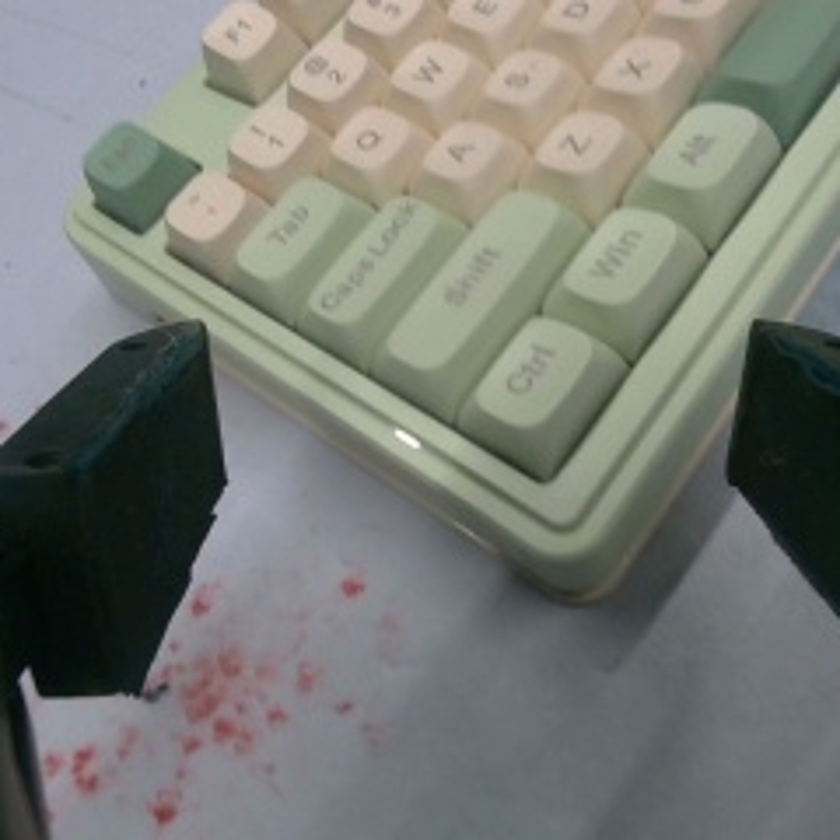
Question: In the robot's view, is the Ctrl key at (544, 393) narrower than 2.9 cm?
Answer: yes

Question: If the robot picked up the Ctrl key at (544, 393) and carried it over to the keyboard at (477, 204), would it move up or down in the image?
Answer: up

